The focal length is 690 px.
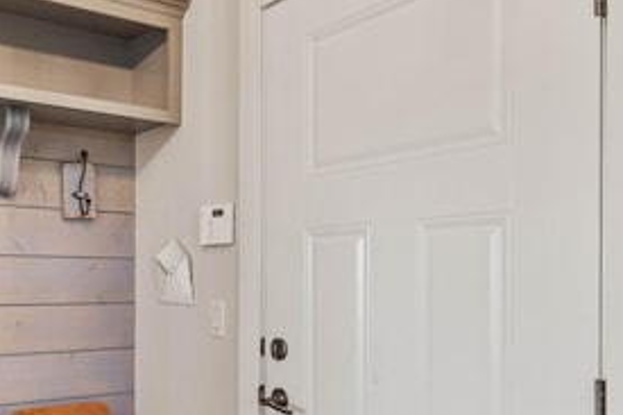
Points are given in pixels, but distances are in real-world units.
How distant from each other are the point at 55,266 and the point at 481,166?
146 cm

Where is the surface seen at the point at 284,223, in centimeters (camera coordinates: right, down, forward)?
(-8, 5, 197)

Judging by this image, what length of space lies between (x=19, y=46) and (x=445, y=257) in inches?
61.3

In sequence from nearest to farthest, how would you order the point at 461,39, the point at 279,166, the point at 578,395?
the point at 578,395, the point at 461,39, the point at 279,166

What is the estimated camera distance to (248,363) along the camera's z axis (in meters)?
2.00

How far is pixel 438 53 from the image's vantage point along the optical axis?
1652 millimetres

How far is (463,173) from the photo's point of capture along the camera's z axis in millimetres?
1566

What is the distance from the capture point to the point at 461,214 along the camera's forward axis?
156 centimetres

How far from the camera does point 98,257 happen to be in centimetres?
241

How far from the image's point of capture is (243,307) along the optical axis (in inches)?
80.3

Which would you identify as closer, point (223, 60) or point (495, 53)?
point (495, 53)

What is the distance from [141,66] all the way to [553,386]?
5.77 feet

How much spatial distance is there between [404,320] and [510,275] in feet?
0.93

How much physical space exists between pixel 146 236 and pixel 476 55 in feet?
4.41

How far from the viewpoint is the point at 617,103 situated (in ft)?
4.46

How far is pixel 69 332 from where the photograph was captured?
2.29m

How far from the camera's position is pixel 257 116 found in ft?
6.79

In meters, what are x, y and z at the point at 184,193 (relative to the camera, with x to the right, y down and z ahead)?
(-0.43, -0.04, 2.32)

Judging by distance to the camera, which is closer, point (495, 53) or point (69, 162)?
point (495, 53)

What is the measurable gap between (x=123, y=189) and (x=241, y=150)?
640mm

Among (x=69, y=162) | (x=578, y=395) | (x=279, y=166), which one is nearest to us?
(x=578, y=395)

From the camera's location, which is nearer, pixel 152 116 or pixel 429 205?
pixel 429 205

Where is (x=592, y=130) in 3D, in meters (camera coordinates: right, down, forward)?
(0.49, -0.13, 1.39)
